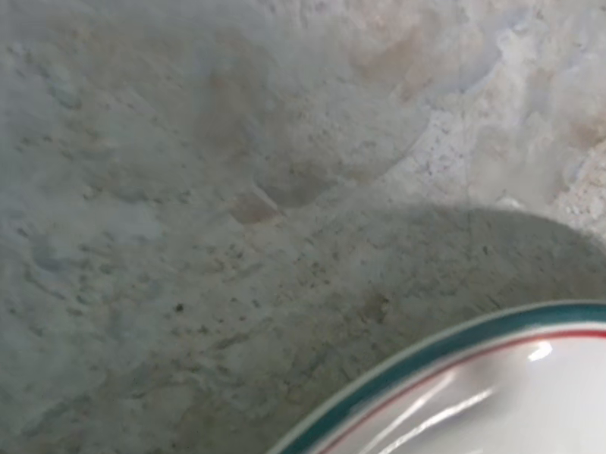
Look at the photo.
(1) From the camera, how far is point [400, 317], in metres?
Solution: 0.116
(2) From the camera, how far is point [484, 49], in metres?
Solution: 0.116
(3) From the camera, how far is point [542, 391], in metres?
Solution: 0.111
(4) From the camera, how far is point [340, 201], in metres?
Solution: 0.109
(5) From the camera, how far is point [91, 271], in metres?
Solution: 0.097
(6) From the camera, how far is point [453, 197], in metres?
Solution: 0.117
